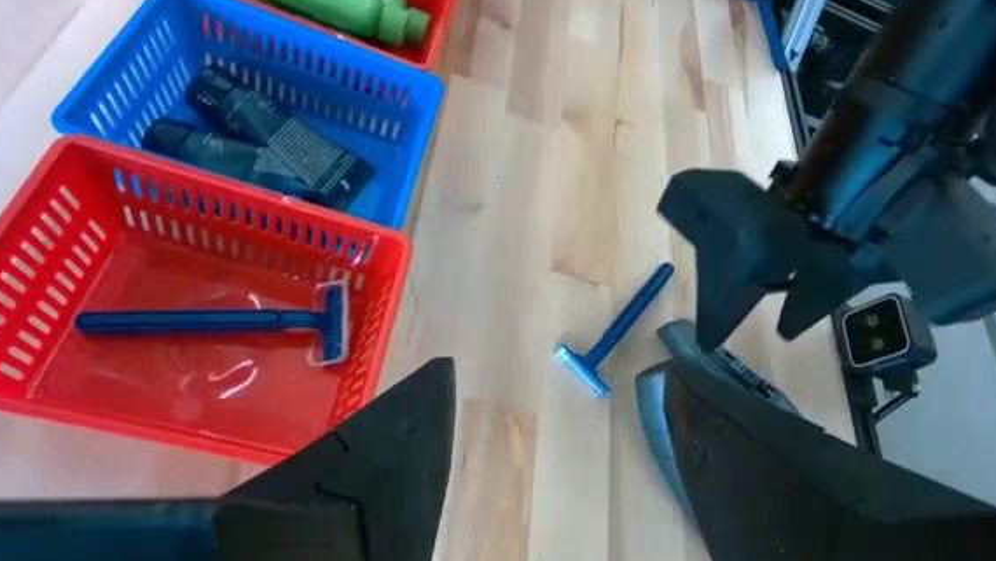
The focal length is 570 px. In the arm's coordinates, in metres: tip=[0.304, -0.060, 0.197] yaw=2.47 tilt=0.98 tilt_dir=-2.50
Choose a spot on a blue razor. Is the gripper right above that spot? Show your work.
Blue razor: pixel (222, 320)
Spot straight below the gripper: (385, 540)
Offset right in the image ≈ -0.091 m
Offset up in the image ≈ 0.085 m
Image right, in the arm's axes = (cos(yaw), sin(yaw)) = (cos(2.47), sin(2.47)) = (-0.783, 0.622)
Image up, in the arm's axes = (-sin(yaw), cos(yaw)) = (-0.622, -0.783)
Move = offset right × image right + offset up × image up = -0.091 × (-0.783, 0.622) + 0.085 × (-0.622, -0.783) = (0.018, -0.123) m
New position = tip + move = (0.304, -0.060) + (0.018, -0.123) = (0.322, -0.183) m
Length of the move = √(0.018² + (-0.123)²) = 0.124 m
Lined up (within 0.02 m)? 0.124 ≥ 0.02, so no
